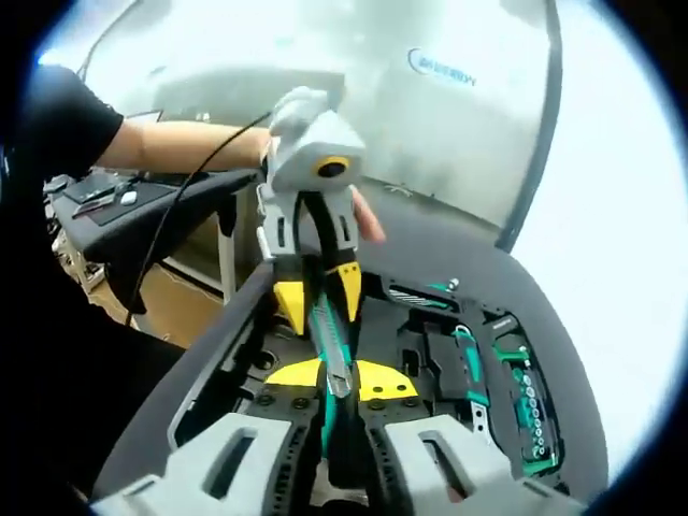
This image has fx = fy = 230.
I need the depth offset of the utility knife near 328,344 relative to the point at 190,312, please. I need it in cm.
-86.1
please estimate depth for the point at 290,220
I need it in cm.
19.1
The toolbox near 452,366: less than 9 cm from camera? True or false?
False.
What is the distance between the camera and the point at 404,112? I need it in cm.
61.1
